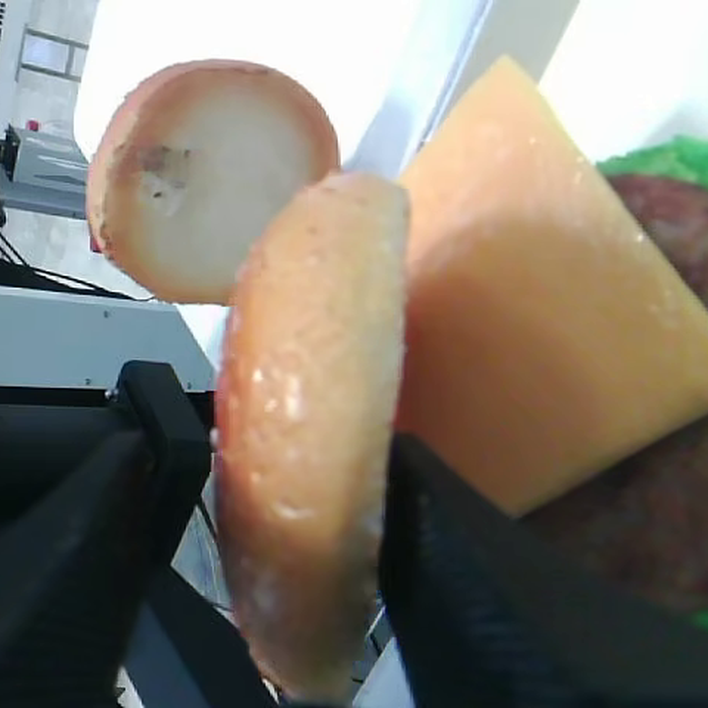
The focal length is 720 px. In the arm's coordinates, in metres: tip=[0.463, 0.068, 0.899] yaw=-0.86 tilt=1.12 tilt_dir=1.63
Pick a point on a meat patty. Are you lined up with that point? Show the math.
Meat patty: pixel (646, 524)
Spot straight below the gripper: (494, 480)
Offset right in the image ≈ 0.025 m
Offset up in the image ≈ -0.007 m
Image right, in the arm's axes = (cos(yaw), sin(yaw)) = (cos(-0.86), sin(-0.86)) = (0.652, -0.758)
Image up, in the arm's axes = (-sin(yaw), cos(yaw)) = (0.758, 0.652)
Move = offset right * image right + offset up * image up = 0.025 * (0.652, -0.758) + (-0.007) * (0.758, 0.652) = (0.011, -0.024) m
Goal = tip + move = (0.463, 0.068) + (0.011, -0.024) = (0.474, 0.044) m
Distance to move = sqrt(0.011^2 + (-0.024)^2) = 0.026 m
Lined up (within 0.02 m)? 0.026 >= 0.02, so no
